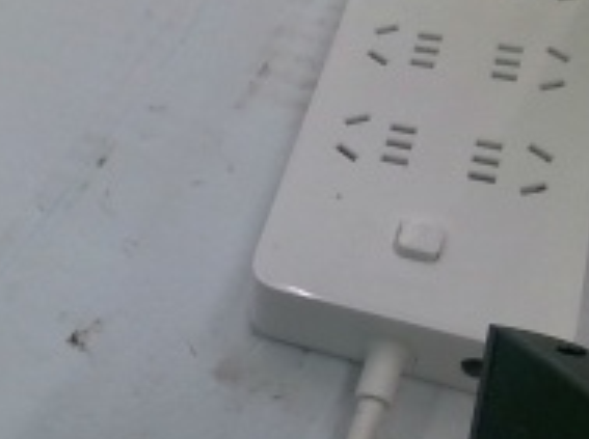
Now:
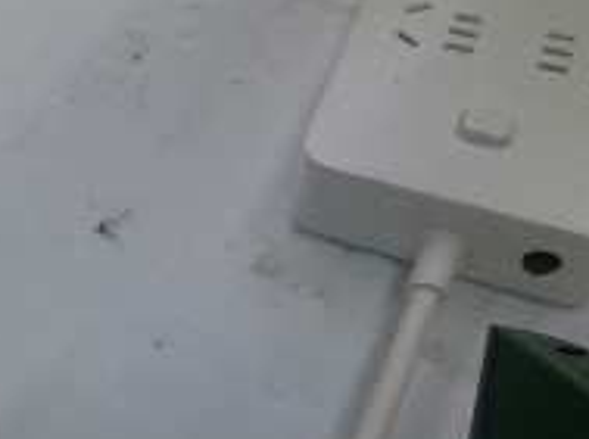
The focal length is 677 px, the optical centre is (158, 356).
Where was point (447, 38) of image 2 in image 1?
[384, 151]
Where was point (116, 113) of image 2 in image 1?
[85, 220]
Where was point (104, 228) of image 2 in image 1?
[76, 339]
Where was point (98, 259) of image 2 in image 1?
[71, 371]
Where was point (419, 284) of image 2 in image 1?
[365, 395]
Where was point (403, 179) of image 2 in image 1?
[344, 298]
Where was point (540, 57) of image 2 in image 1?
[470, 167]
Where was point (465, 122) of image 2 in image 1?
[400, 239]
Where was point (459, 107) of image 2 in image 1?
[395, 222]
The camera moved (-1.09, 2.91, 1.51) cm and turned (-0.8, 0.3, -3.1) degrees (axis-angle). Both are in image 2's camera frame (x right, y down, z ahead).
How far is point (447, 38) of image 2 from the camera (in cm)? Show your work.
Match in image 1: (384, 151)
Lens distortion: small
Corrected for the turn = (384, 151) rotated by (0.8, -0.3, 3.1) degrees = (392, 153)
Disparity in y = 153 - 38 = 115 px
Pixels from centre = 153 - 356 = -203 px
Depth = (focal length · move down - pixels from centre · move ahead) / disparity = (677 · 2.91 - (-203) · 1.51) / 115 = (1970.07 - (-306.53)) / 115 = 2276.6 / 115 = 19.8 cm
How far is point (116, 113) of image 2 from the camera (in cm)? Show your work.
Match in image 1: (85, 220)
Lens distortion: small
Corrected for the turn = (85, 220) rotated by (0.8, -0.3, 3.1) degrees = (89, 206)
Disparity in y = 206 - 113 = 93 px
Pixels from centre = 206 - 356 = -150 px
Depth = (focal length · move down - pixels from centre · move ahead) / disparity = (677 · 2.91 - (-150) · 1.51) / 93 = (1970.07 - (-226.5)) / 93 = 2196.57 / 93 = 23.6 cm
